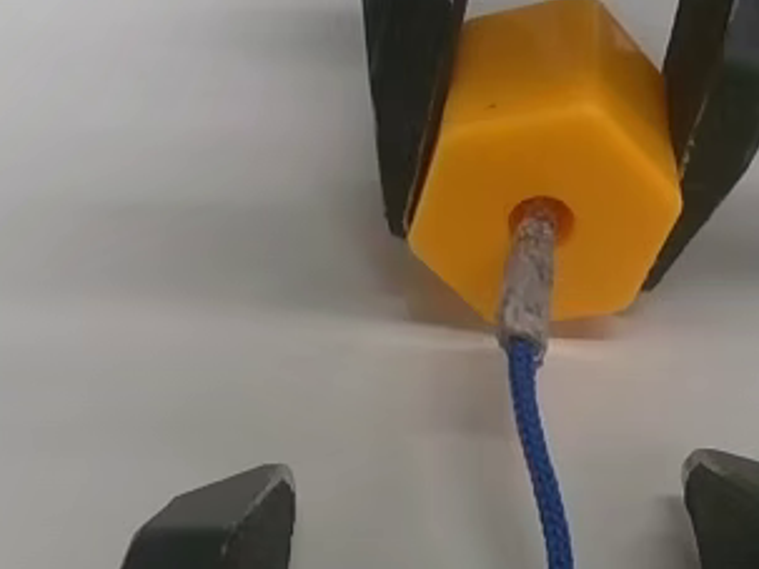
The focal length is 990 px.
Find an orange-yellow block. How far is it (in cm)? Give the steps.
Location: (557, 99)
Endpoints: (441, 131), (681, 195)
Apparent size = sqrt((681 - 441)**2 + (195 - 131)**2) = 248 px
Physical size ~ 2.6 cm
Distance = focal length * physical size / apparent size = 990 * 2.6 / 248 = 10.4 cm
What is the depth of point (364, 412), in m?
0.115
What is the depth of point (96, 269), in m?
0.134
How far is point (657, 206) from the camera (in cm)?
10.6
